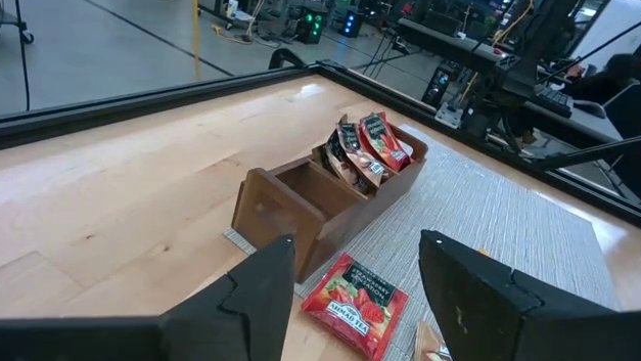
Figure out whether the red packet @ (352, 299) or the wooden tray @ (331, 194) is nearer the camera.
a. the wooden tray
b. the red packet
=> b. the red packet
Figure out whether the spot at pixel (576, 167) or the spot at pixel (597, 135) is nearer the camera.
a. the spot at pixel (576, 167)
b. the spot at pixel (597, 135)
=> a. the spot at pixel (576, 167)
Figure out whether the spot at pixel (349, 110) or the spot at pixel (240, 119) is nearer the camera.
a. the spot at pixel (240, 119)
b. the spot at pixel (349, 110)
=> a. the spot at pixel (240, 119)
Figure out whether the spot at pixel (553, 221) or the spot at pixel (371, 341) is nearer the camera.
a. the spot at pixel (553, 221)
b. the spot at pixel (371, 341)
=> b. the spot at pixel (371, 341)
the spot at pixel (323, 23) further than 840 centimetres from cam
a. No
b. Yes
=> a. No
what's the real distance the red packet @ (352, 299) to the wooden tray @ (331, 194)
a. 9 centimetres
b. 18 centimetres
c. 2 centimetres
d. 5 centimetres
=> a. 9 centimetres
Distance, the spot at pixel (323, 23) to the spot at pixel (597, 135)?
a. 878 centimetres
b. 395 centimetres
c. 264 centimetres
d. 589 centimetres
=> b. 395 centimetres
